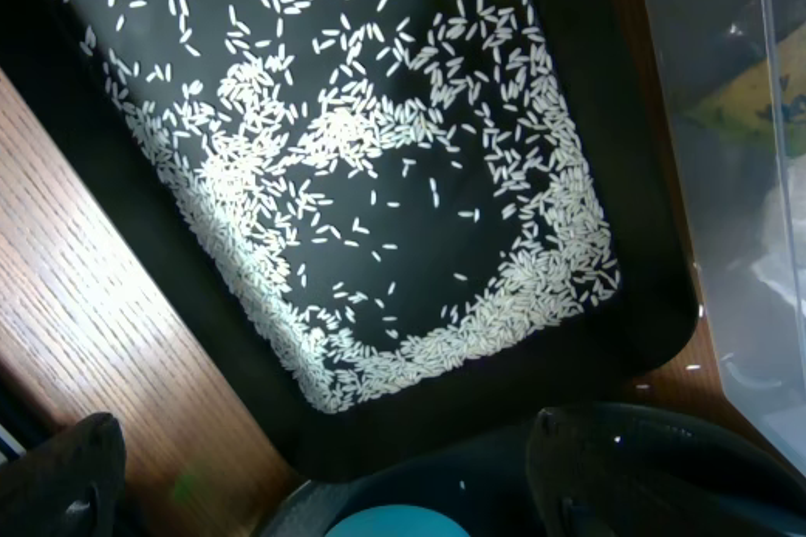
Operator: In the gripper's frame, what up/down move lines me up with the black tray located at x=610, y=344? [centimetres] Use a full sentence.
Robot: In the end effector's frame, the vertical correction needed to align with the black tray located at x=610, y=344 is 6.2 cm down.
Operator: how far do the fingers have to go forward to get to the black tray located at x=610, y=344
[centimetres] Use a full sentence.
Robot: Along the gripper's pointing direction, the black tray located at x=610, y=344 lies ahead of the fingertips by 11.6 cm.
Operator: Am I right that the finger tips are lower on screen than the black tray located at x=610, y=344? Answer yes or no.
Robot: Yes.
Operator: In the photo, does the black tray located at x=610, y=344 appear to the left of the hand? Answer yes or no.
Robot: No.
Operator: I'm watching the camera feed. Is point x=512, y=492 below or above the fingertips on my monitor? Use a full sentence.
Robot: Point x=512, y=492 appears below the fingertips in the 2D image.
